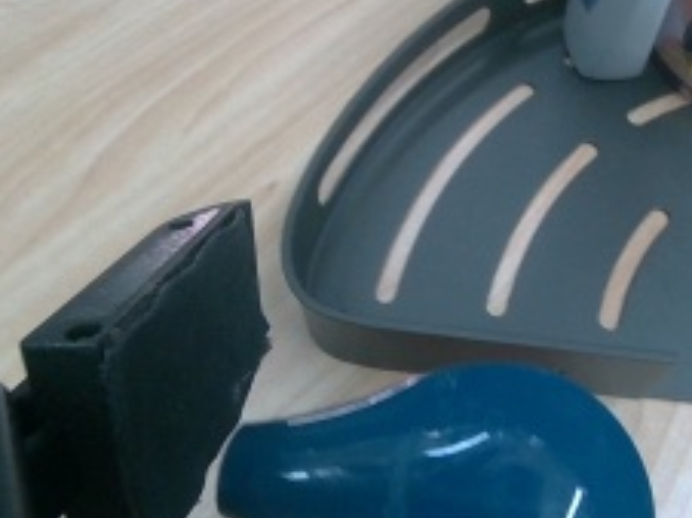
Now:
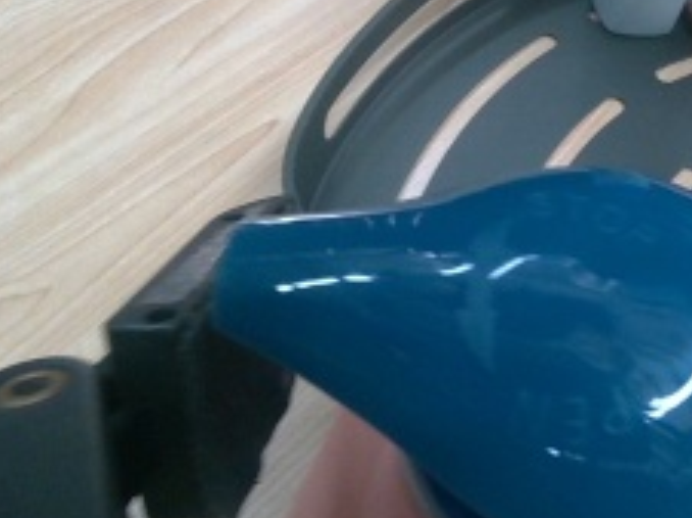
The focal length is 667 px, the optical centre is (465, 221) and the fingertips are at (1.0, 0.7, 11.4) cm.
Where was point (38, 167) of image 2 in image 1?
[64, 238]
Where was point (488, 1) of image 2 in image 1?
[468, 53]
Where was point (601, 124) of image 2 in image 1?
[576, 170]
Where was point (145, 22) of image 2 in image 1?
[152, 91]
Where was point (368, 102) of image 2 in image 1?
[359, 163]
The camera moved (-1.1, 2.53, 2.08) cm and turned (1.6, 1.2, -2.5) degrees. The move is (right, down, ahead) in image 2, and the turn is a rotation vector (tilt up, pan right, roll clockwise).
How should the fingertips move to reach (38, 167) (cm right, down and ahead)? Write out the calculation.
Match in image 1: (64, 238)
Lens distortion: small
Corrected for the turn = (64, 238) rotated by (-1.6, -1.2, 2.5) degrees = (44, 239)
Parallax in y = 239 - 167 = 72 px
Pixels from centre = 239 - 221 = 18 px
Depth = (focal length * move down - pixels from centre * move ahead) / parallax = (667 * 2.53 - 18 * 2.08) / 72 = (1687.51 - 37.44) / 72 = 1650.07 / 72 = 22.9 cm
Right of the camera = (x - centre x) * depth / focal length = (38 - 465) * 22.9 / 667 = -14.7 cm
Down from the camera = (y - centre y) * depth / focal length = (167 - 221) * 22.9 / 667 = -1.9 cm
From the fingertips = (right, down, depth) - fingertips = (-14.7, -1.9, 22.9) - (1.0, 0.7, 11.4) = (-15.7, -2.6, 11.5) cm
Between the fingers? no
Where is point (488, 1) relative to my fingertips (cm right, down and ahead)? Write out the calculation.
Match in image 1: (468, 53)
Lens distortion: small
Corrected for the turn = (468, 53) rotated by (-1.6, -1.2, 2.5) degrees = (461, 73)
Parallax in y = 73 - 1 = 72 px
Pixels from centre = 73 - 221 = -148 px
Depth = (focal length * move down - pixels from centre * move ahead) / parallax = (667 * 2.53 - (-148) * 2.08) / 72 = (1687.51 - (-307.84)) / 72 = 1995.35 / 72 = 27.7 cm
Right of the camera = (x - centre x) * depth / focal length = (488 - 465) * 27.7 / 667 = 1.0 cm
Down from the camera = (y - centre y) * depth / focal length = (1 - 221) * 27.7 / 667 = -9.1 cm
From the fingertips = (right, down, depth) - fingertips = (1.0, -9.1, 27.7) - (1.0, 0.7, 11.4) = (0.0, -9.8, 16.3) cm
Between the fingers? no
